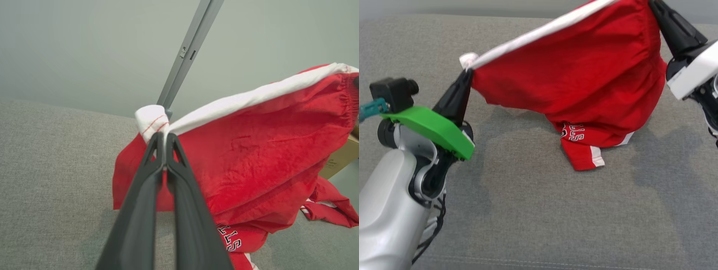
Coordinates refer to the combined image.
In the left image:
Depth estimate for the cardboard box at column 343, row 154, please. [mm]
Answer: Around 1051 millimeters
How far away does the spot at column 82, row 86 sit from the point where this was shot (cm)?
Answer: Around 53.3 centimeters
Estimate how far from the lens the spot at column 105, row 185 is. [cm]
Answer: Around 23.0 centimeters
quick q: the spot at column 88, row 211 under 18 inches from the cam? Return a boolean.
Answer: True
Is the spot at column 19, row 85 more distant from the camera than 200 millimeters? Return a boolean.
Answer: True
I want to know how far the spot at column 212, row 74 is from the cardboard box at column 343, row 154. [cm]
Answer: Around 90.5 centimeters
